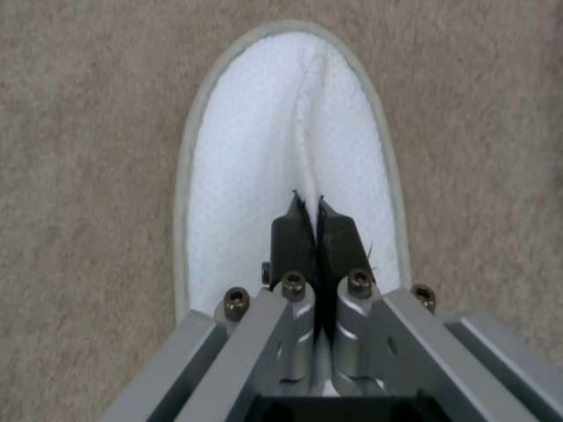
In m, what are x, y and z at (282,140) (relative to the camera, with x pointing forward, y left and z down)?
(0.150, 0.000, -0.027)

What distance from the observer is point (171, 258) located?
0.153 metres

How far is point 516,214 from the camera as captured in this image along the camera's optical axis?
0.154 metres

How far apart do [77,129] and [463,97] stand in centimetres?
23.6

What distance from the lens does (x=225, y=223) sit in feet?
0.477

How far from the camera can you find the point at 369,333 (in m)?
0.088

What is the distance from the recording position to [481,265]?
14.8 cm

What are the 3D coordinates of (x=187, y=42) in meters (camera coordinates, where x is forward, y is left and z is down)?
(0.188, 0.063, -0.083)

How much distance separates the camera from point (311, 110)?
149 millimetres

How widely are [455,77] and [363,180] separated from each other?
0.086m

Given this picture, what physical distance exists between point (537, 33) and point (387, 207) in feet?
0.463

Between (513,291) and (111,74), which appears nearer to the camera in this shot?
(513,291)

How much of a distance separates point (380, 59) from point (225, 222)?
0.408 ft

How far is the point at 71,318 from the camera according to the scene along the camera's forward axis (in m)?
0.147

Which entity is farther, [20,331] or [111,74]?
[111,74]

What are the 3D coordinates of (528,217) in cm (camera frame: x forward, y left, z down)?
(15.3, -13.3, 0.3)

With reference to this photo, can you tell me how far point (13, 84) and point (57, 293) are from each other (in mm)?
113

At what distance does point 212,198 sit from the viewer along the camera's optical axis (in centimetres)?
14.8

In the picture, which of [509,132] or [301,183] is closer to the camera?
[301,183]

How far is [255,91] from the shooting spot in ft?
0.518

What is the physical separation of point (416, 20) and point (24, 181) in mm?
255
